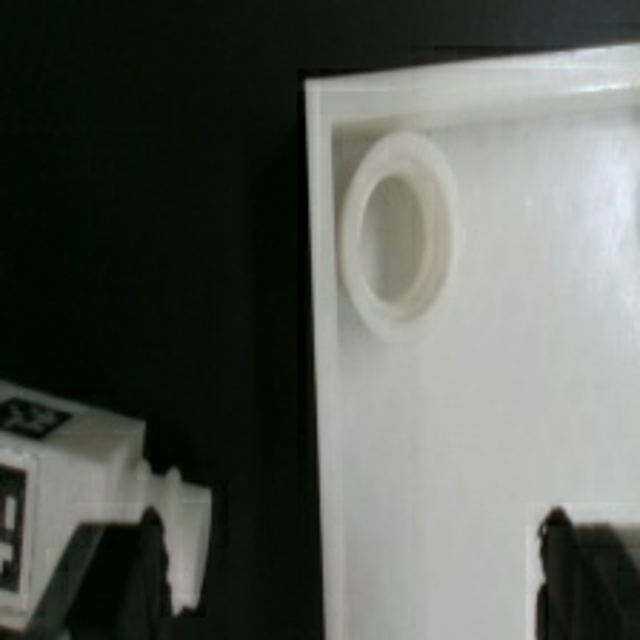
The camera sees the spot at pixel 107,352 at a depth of 15 centimeters.
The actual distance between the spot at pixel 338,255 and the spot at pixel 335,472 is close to 4 centimeters.
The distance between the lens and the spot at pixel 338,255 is 15 centimeters.
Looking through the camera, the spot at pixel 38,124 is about 15 centimeters away.
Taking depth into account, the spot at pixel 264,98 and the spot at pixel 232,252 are 3 centimeters apart.
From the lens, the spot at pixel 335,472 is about 13 centimeters away.
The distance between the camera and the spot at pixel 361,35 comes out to 15 centimeters.
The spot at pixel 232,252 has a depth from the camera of 15 centimeters.
